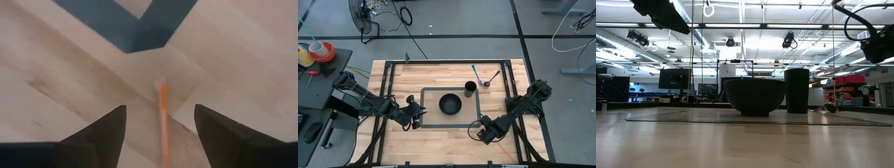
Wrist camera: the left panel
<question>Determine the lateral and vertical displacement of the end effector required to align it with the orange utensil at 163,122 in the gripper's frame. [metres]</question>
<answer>right 0.003 metres, down 0.023 metres</answer>
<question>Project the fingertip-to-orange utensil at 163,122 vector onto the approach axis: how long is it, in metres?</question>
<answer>0.018 metres</answer>
